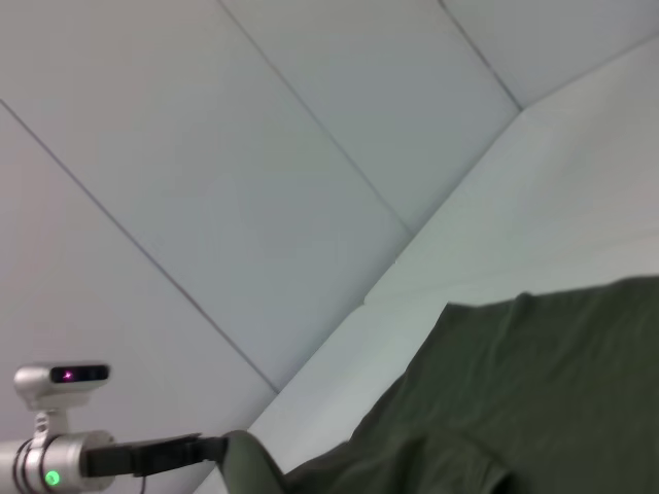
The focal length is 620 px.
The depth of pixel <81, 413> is 0.904 m.
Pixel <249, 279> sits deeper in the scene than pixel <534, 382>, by 0.522 m.
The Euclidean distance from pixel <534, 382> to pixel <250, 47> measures 0.779 m.
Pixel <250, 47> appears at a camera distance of 1.064 m.
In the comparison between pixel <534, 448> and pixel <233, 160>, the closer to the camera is pixel <534, 448>.
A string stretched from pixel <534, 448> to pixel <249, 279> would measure 0.653 m.
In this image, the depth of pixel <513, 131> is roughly 1.228 m.
